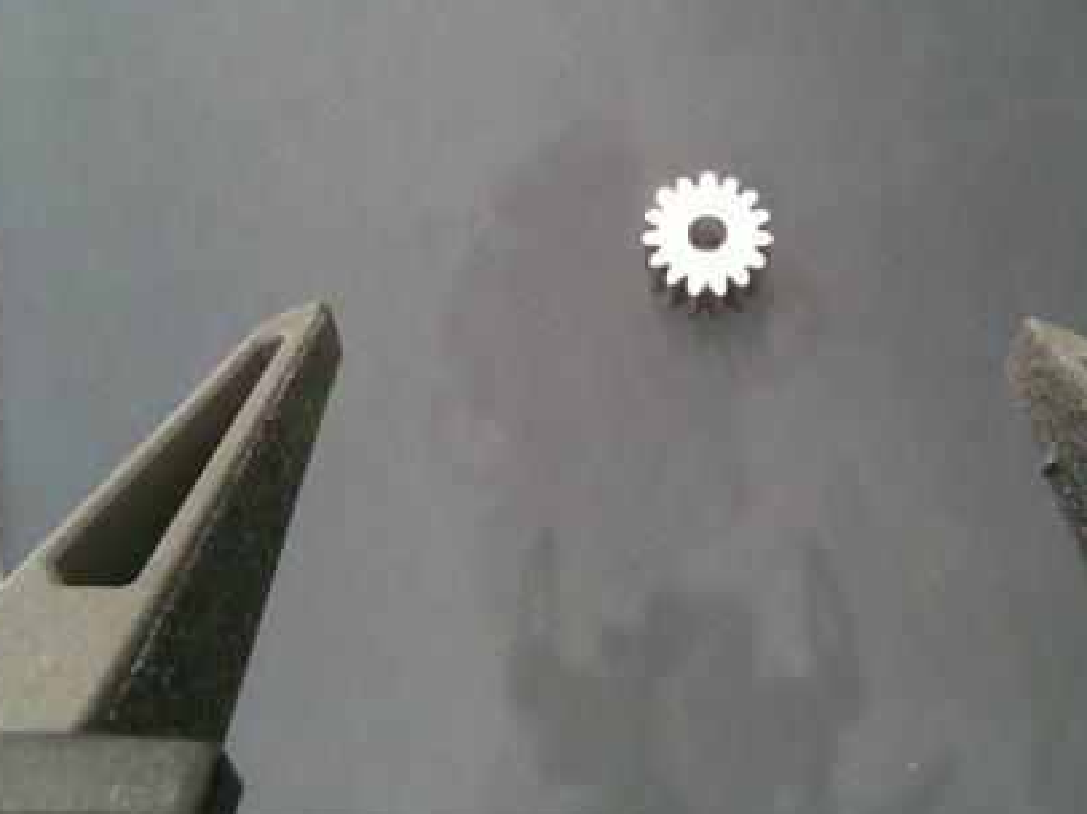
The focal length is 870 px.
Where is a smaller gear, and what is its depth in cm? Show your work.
Position in the image: (705, 236)
Endpoints: (646, 243), (769, 243)
Size in pixels = 769 − 646 = 123 px
Real size ≈ 4.8 cm
Depth = focal length × real size / size in pixels = 870 × 4.8 / 123 = 34.0 cm
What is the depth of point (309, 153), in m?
0.399
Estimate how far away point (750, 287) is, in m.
0.363
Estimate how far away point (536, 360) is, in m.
0.371
